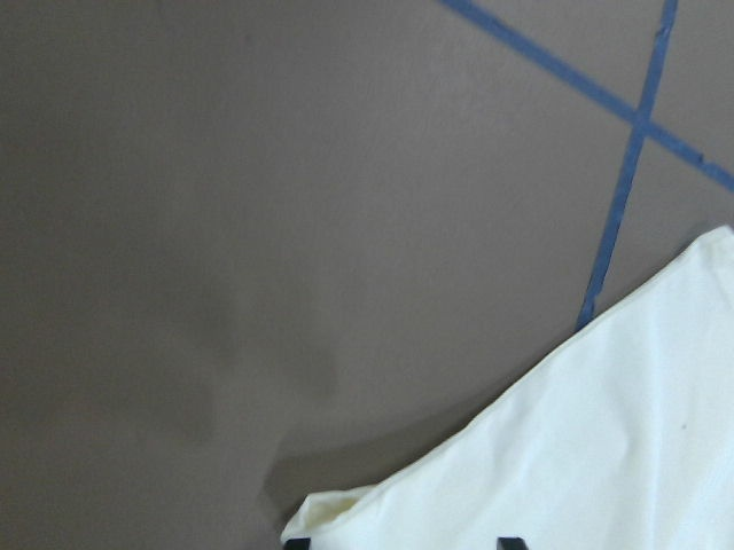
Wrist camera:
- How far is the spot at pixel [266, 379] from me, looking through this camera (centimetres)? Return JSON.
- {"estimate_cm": 20.6}
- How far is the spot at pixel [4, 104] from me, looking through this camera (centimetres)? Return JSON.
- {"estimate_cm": 17.5}
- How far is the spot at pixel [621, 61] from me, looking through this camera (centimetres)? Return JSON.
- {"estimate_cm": 28.1}
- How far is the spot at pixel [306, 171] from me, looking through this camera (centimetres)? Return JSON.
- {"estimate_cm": 21.4}
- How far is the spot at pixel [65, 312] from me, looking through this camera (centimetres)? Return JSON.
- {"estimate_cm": 18.1}
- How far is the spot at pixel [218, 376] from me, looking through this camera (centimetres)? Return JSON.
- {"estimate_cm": 19.9}
